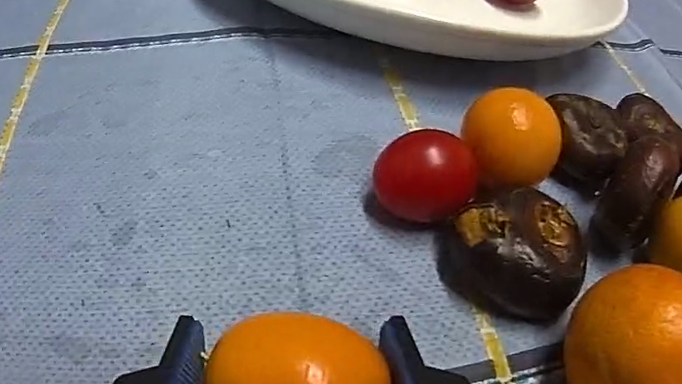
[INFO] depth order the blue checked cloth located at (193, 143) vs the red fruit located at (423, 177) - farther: blue checked cloth
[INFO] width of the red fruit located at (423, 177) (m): 0.033
